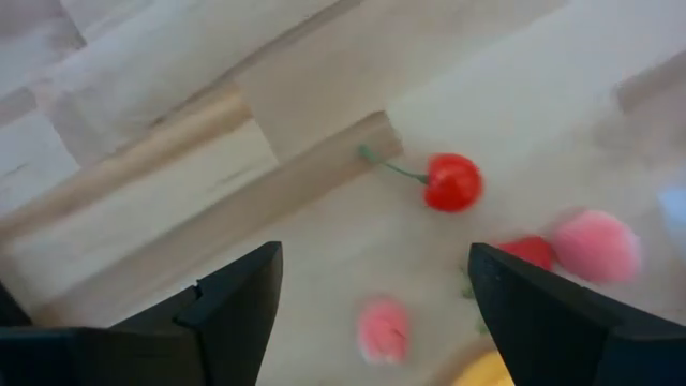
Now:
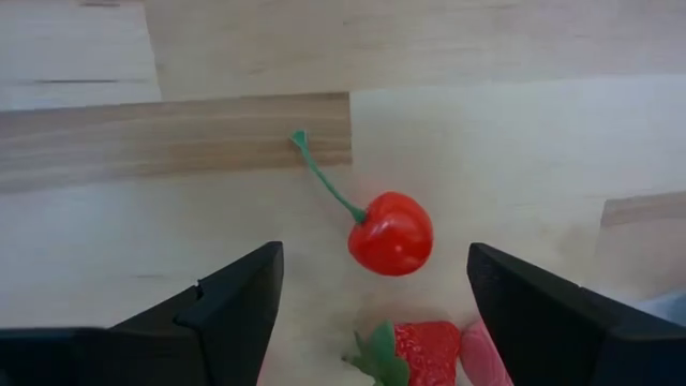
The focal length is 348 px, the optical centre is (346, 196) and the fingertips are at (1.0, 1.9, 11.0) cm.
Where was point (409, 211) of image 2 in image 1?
[454, 161]
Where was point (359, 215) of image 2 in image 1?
[424, 179]
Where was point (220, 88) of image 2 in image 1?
[308, 142]
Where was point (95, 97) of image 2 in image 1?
[245, 179]
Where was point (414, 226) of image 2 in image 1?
[462, 170]
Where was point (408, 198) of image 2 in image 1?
[452, 155]
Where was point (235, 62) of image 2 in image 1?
[311, 123]
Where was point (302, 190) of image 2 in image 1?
[380, 182]
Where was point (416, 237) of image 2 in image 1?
[467, 176]
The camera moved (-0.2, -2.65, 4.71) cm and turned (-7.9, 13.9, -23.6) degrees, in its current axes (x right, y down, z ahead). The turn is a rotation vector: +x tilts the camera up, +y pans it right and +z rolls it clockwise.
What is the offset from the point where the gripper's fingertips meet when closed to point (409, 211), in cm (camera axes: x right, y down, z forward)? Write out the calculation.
In image 1: (454, 161)
Lens distortion: small
With the camera's turn undone = (454, 161) rotated by (7.9, -13.9, 23.6) degrees = (384, 144)
Disparity in y = 144 - 211 = -67 px
Pixels from centre = 144 - 196 = -52 px
Depth = (focal length * move down - pixels from centre * move ahead) / disparity = (348 * (-2.65) - (-52) * 4.71) / (-67) = (-922.2 - (-244.92)) / (-67) = -677.28 / (-67) = 10.1 cm
Right of the camera = (x - centre x) * depth / focal length = (409 - 346) * 10.1 / 348 = 1.8 cm
Down from the camera = (y - centre y) * depth / focal length = (211 - 196) * 10.1 / 348 = 0.4 cm
From the fingertips = (right, down, depth) - fingertips = (1.8, 0.4, 10.1) - (1.0, 1.9, 11.0) = (0.8, -1.5, -0.9) cm
Is that point where the fingertips would close? maybe
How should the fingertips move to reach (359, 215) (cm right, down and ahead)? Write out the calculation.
In image 1: (424, 179)
Lens distortion: small
With the camera's turn undone = (424, 179) rotated by (7.9, -13.9, 23.6) degrees = (351, 148)
Disparity in y = 148 - 215 = -67 px
Pixels from centre = 148 - 196 = -48 px
Depth = (focal length * move down - pixels from centre * move ahead) / disparity = (348 * (-2.65) - (-48) * 4.71) / (-67) = (-922.2 - (-226.08)) / (-67) = -696.12 / (-67) = 10.4 cm
Right of the camera = (x - centre x) * depth / focal length = (359 - 346) * 10.4 / 348 = 0.4 cm
Down from the camera = (y - centre y) * depth / focal length = (215 - 196) * 10.4 / 348 = 0.6 cm
From the fingertips = (right, down, depth) - fingertips = (0.4, 0.6, 10.4) - (1.0, 1.9, 11.0) = (-0.6, -1.3, -0.6) cm
Is that point where the fingertips would close? maybe
